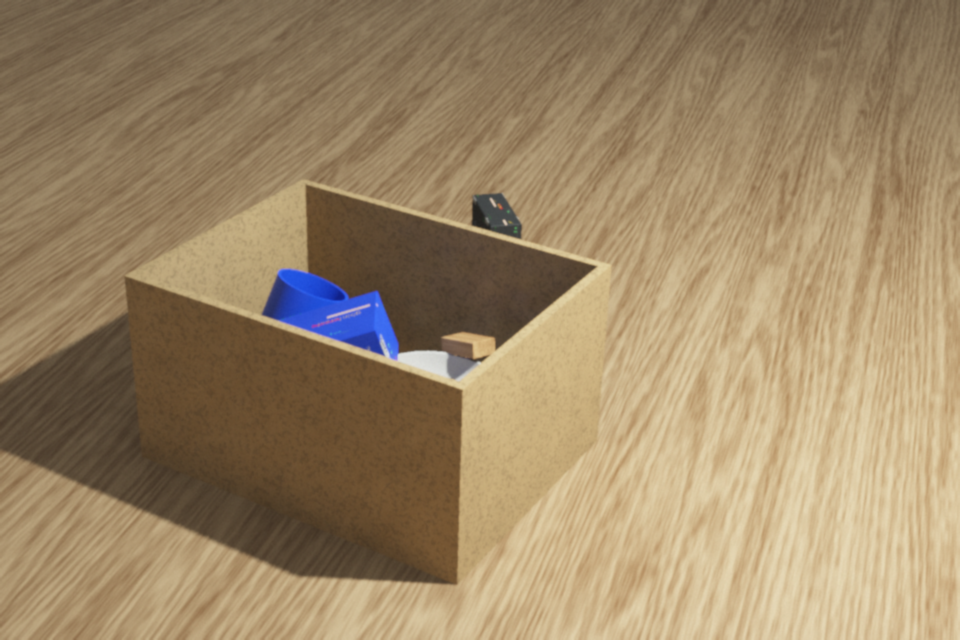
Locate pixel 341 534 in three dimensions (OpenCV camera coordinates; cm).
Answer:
(-13.9, 21.5, 144.7)

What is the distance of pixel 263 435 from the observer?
4.750ft

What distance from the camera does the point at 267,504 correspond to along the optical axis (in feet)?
4.882

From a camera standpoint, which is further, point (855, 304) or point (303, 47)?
point (303, 47)

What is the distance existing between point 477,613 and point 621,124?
1.315 metres

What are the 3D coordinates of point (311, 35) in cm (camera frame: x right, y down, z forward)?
(-33.5, -56.6, 287.6)

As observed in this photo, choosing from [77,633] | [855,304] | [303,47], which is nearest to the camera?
[77,633]

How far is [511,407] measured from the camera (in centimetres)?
138.8

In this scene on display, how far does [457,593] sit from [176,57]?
1647 mm

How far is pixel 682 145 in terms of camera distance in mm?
2414

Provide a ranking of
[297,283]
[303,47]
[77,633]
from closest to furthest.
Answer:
[77,633] → [297,283] → [303,47]

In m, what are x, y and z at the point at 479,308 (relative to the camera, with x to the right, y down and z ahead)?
(-0.001, -0.013, 1.616)

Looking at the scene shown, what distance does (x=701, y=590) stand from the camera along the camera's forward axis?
4.574ft

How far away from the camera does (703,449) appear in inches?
63.39

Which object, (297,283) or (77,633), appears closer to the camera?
(77,633)

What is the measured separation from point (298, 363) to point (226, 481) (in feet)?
0.661

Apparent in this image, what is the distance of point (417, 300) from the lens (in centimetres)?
165.9

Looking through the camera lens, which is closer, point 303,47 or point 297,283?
point 297,283

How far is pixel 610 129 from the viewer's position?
8.102 ft

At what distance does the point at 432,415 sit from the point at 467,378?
49 mm

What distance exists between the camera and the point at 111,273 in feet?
6.373

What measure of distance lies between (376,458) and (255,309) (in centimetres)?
35.2

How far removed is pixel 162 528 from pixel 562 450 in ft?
1.382
